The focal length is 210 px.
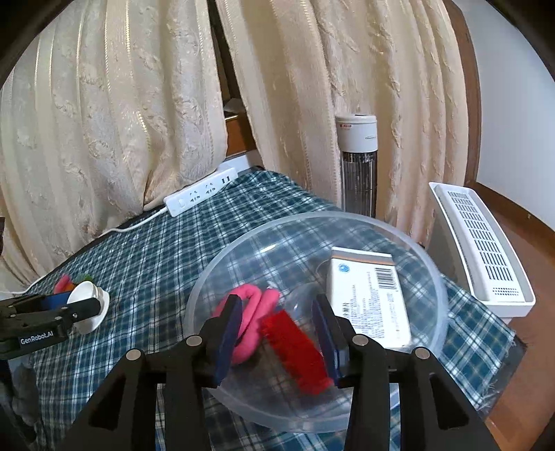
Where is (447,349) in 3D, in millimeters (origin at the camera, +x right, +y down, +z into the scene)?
(136, 85, 117)

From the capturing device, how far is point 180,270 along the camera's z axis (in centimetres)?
27.5

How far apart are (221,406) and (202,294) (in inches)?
4.21

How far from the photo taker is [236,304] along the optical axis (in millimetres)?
108

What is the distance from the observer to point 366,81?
539mm

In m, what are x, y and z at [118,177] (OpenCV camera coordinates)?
(-0.364, -0.153, 0.369)

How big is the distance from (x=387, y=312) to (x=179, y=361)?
14.3 cm

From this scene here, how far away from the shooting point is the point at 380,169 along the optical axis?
723 mm

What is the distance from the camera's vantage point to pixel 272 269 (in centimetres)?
24.5

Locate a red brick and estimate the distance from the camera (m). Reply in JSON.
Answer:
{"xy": [294, 350], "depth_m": 0.130}

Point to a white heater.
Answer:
(478,243)

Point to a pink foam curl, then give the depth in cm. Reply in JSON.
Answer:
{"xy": [253, 312], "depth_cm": 18.5}

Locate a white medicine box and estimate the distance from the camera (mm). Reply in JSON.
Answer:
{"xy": [368, 295], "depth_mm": 157}

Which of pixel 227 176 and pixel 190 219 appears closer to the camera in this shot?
pixel 190 219

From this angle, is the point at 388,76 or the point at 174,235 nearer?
the point at 174,235

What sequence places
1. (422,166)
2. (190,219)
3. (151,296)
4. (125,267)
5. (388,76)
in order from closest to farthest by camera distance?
(151,296)
(125,267)
(190,219)
(388,76)
(422,166)

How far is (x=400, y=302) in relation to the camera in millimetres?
150

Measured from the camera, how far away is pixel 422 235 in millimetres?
1069

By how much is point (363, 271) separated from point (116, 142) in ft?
1.729

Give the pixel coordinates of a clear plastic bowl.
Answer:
(215, 287)

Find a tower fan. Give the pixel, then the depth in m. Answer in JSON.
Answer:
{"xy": [357, 163], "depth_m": 0.530}

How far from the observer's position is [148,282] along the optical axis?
0.267m

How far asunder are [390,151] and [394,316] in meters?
0.718
